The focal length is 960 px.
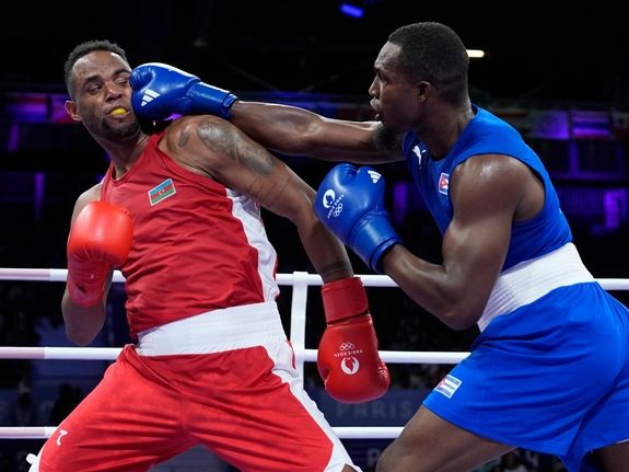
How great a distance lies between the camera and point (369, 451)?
8.61 metres

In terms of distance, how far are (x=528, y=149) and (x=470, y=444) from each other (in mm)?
764

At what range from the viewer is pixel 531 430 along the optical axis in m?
2.35

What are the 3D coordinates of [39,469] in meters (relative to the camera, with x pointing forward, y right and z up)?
(2.64, -0.75, -0.64)

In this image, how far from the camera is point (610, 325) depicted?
2.43 meters

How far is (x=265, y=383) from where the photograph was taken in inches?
101

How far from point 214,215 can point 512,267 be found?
2.75 feet

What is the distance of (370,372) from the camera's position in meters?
2.65

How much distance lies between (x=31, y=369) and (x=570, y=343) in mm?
8472

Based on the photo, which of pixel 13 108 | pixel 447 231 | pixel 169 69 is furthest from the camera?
pixel 13 108

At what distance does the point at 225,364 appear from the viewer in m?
2.58

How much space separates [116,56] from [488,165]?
1302 millimetres

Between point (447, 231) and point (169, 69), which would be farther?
point (169, 69)

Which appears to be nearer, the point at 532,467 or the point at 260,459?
the point at 260,459

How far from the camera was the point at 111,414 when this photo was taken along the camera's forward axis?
2596 millimetres

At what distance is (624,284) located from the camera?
11.4ft

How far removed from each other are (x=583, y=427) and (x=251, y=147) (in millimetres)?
1169

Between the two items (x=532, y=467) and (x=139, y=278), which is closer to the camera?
(x=139, y=278)

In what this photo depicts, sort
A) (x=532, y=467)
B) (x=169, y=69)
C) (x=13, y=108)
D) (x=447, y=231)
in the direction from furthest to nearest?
(x=13, y=108)
(x=532, y=467)
(x=169, y=69)
(x=447, y=231)

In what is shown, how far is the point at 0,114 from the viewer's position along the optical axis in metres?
12.9

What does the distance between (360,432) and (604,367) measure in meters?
1.27

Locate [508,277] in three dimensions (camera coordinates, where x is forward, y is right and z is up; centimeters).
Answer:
(245, 50, -11)

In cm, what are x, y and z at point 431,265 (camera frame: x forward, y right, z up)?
(229, 28, -7)
